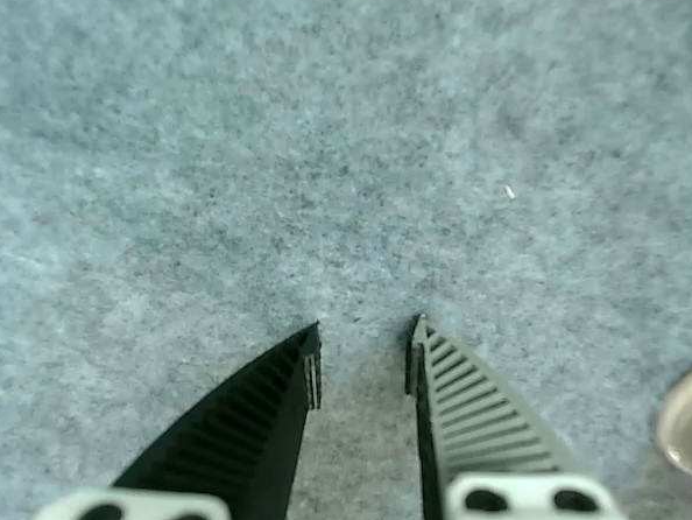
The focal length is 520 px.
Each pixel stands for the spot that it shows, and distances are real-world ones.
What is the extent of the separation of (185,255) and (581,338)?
3.57 inches

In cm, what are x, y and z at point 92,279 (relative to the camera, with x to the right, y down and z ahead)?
(-5.6, 0.4, 11.7)

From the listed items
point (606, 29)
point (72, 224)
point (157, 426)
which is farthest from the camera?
point (157, 426)

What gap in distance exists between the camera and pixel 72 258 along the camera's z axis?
0.114 meters

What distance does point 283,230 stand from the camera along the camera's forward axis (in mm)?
109

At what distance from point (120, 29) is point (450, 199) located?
0.221ft

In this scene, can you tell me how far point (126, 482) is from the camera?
77 mm

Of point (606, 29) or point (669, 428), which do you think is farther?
point (669, 428)

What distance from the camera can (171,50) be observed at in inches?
3.67

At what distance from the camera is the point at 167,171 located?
104mm

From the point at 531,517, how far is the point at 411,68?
0.238ft

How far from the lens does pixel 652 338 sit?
0.120 meters

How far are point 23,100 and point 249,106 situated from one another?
0.138 ft

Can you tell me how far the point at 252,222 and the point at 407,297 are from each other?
0.123 feet

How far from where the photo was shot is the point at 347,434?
137 mm

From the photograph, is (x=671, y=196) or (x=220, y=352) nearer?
(x=671, y=196)

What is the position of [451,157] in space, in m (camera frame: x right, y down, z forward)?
(0.020, -0.020, 0.101)

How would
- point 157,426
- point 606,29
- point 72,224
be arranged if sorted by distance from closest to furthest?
point 606,29
point 72,224
point 157,426

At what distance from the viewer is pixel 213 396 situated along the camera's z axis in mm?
96

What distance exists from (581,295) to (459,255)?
29 mm

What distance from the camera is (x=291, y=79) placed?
95mm

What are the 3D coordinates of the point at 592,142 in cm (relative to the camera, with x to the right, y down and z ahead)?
(4.6, -2.2, 9.9)
